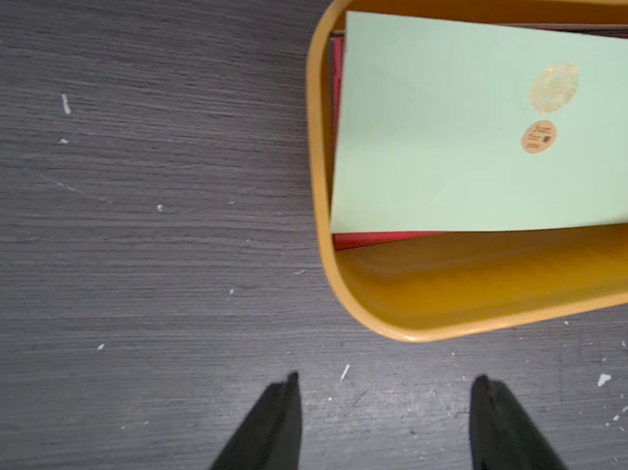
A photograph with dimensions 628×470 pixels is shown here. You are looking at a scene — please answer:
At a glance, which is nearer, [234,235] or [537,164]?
[537,164]

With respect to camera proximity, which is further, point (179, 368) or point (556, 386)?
point (556, 386)

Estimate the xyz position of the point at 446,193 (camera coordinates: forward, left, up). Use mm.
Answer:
(224, -72, 22)

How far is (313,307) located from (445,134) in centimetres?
12.2

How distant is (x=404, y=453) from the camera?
282mm

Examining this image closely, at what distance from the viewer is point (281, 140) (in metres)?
0.249

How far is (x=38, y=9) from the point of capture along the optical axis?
22.9cm

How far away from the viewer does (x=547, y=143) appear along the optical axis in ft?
0.698

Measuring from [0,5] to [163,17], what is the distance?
7.6 centimetres

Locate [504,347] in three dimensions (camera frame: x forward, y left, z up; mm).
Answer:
(280, -125, -68)

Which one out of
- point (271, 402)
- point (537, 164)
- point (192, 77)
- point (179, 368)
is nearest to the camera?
point (271, 402)

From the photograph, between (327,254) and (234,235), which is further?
(234,235)

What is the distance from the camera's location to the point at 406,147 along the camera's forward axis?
20.6cm

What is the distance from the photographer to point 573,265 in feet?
0.799

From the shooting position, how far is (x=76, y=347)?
25.4cm

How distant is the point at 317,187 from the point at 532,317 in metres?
0.122

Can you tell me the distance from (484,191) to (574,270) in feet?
0.239

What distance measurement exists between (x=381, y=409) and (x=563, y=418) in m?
0.129

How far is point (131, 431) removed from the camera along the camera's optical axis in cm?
26.3

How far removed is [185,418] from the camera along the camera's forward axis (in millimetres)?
265

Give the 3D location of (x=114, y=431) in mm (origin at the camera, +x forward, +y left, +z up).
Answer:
(262, 101, -93)

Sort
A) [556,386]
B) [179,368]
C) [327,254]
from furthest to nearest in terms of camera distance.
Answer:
[556,386]
[179,368]
[327,254]

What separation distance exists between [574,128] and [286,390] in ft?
0.656
